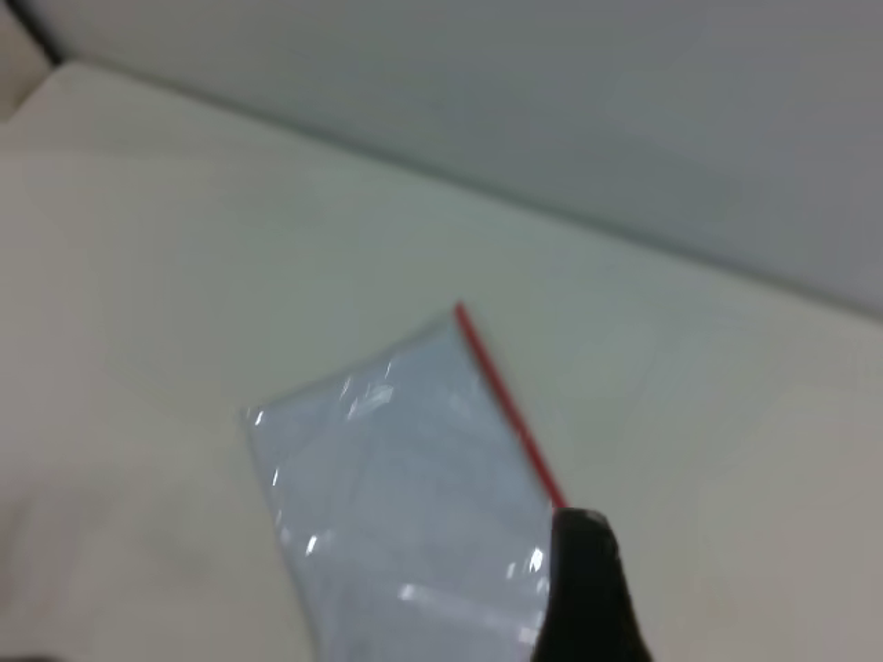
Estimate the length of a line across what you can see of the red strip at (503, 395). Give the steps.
Physical size ≈ 21.1 cm
Edges: (456, 307), (562, 506)
Size in the image = sqrt((562 - 456)^2 + (506 - 307)^2) = 225 px
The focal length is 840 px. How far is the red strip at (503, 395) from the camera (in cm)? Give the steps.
Distance from the camera = focal length * physical size / size in the image = 840 * 21.1 / 225 = 78.8 cm
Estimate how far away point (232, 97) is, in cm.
93.1
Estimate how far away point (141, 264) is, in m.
0.87
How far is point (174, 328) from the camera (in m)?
0.83
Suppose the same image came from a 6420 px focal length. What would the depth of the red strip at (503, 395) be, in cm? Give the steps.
Distance from the camera = focal length * physical size / size in the image = 6420 * 21.1 / 225 = 602.1 cm
